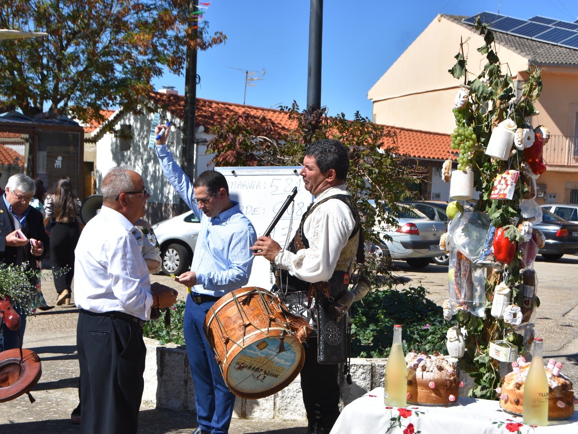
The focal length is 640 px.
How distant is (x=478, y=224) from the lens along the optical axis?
14.2 feet

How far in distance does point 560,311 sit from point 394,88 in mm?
25505

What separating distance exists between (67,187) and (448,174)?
6.43 metres

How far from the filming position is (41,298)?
5075 mm

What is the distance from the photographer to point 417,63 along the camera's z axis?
3245 cm

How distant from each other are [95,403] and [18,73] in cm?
1466

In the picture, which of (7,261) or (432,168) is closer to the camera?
(7,261)

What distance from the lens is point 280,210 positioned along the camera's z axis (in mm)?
3783

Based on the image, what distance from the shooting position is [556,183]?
95.0ft

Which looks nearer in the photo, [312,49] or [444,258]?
[312,49]

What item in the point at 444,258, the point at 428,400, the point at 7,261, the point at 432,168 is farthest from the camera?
the point at 432,168

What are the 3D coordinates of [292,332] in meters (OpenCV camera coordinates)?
(0.02, 0.62, 3.41)

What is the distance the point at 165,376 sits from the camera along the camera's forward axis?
5092mm

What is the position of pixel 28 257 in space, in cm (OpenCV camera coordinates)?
(-239, 37, 582)

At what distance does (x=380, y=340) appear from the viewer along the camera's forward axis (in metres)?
5.60

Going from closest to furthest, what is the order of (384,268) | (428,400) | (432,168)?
(428,400) < (384,268) < (432,168)

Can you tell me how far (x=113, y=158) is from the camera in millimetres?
25567

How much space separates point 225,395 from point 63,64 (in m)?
14.3

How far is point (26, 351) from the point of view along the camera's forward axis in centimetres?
386

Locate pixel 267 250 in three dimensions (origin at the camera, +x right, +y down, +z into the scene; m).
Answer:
(-0.12, 0.19, 3.56)

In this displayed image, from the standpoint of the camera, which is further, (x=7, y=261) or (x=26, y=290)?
(x=7, y=261)

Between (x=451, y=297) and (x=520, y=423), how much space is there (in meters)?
1.56

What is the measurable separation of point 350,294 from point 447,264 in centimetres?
1307
